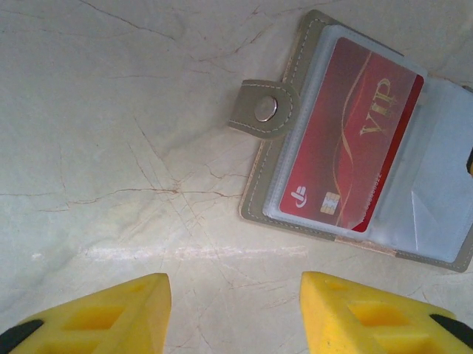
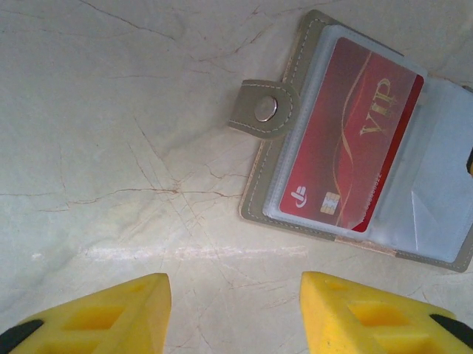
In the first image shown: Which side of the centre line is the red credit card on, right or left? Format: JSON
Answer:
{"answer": "right"}
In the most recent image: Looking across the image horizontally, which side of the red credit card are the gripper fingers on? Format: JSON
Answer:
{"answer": "left"}
